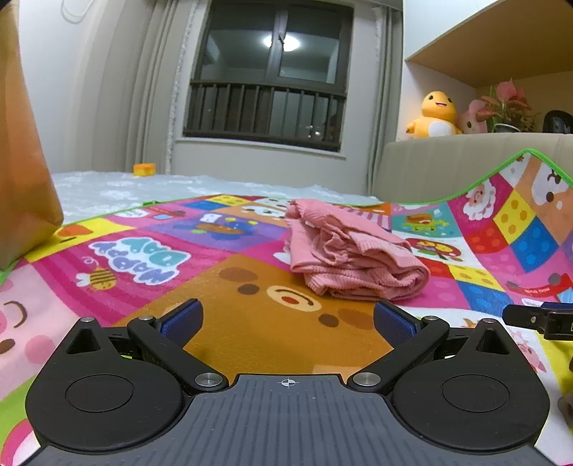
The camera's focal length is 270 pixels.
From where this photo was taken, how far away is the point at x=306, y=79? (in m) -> 2.06
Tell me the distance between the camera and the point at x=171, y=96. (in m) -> 1.94
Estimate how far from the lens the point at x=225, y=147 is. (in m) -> 2.15
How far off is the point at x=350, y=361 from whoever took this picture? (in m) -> 0.17
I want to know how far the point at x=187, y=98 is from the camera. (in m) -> 2.06
